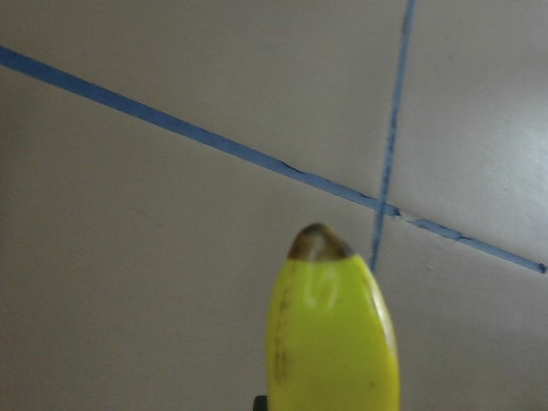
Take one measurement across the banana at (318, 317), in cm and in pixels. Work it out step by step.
Real span ≈ 3.8 cm
Edge pixels: (267, 317), (389, 317)
Span in the image = 389 - 267 = 122 px
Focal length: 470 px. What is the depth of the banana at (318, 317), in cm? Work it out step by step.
Depth = focal length · real span / span in the image = 470 · 3.8 / 122 = 14.6 cm
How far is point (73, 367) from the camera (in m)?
0.28
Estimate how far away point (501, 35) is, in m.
0.58
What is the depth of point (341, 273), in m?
0.15
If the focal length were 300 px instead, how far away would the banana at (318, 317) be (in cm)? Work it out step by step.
Depth = focal length · real span / span in the image = 300 · 3.8 / 122 = 9.3 cm
